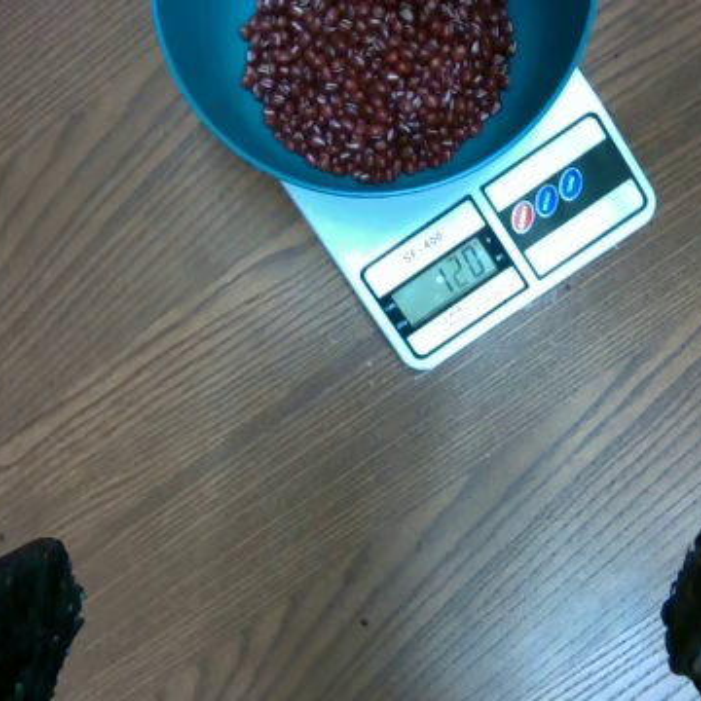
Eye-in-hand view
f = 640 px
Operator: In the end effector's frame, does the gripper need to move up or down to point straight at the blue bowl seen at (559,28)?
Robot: Move the gripper up.
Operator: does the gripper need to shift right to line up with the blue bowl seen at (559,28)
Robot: Yes.
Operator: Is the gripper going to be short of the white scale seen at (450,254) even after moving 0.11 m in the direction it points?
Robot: Yes.
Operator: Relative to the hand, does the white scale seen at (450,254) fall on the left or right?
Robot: Looks like right.
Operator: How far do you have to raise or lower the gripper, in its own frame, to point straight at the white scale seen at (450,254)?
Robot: Move the gripper 0.024 m down.
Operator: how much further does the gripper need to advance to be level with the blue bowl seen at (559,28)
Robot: About 0.221 m, forward only.
